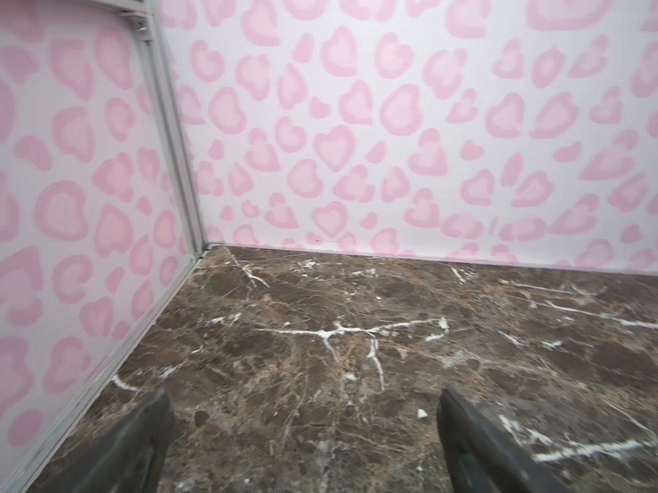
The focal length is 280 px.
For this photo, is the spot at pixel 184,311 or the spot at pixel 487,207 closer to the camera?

The spot at pixel 184,311

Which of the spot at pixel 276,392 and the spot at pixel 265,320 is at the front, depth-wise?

The spot at pixel 276,392

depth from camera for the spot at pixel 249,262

Approx. 52.7 centimetres

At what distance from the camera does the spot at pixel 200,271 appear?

Approx. 49.4 centimetres

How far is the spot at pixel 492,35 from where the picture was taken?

Approx. 42.4 centimetres

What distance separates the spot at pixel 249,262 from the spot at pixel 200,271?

Approx. 9.1 centimetres

